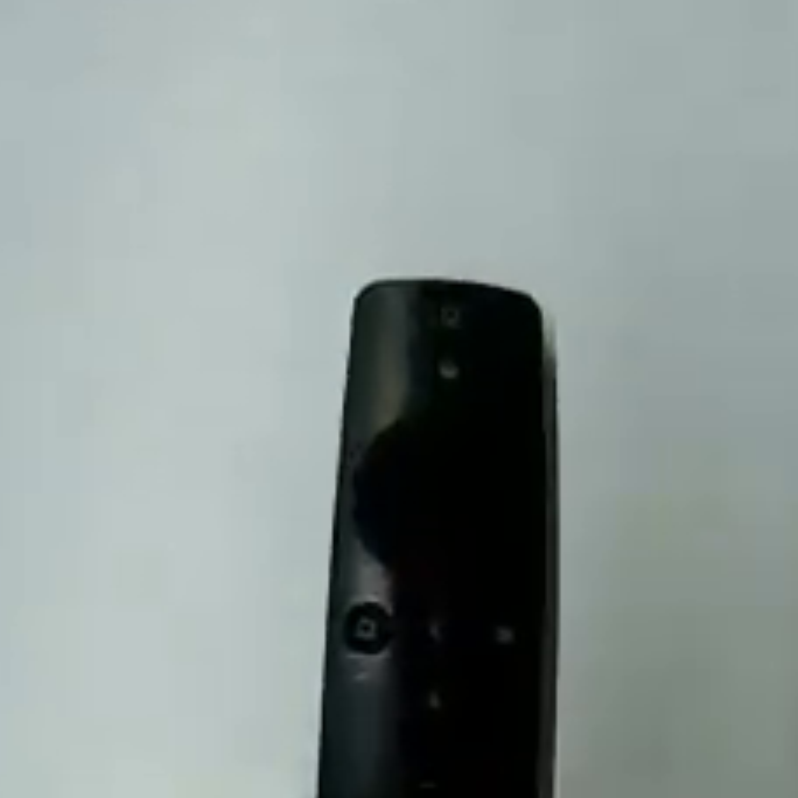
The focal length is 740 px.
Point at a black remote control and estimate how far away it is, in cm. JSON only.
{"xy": [435, 785], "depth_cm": 10.8}
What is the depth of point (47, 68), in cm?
17.9
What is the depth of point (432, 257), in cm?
15.8
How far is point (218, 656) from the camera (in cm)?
13.4
